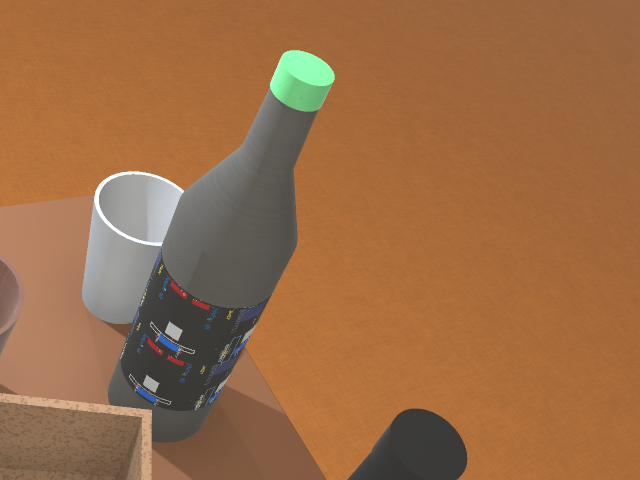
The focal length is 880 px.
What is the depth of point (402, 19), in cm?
277.1
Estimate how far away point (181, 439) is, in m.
0.627
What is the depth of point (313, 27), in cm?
250.9
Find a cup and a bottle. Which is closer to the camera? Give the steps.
Cup: pixel (120, 253), depth ≈ 61.7 cm
Bottle: pixel (220, 262), depth ≈ 50.2 cm
Depths: 50.2 < 61.7
Answer: bottle
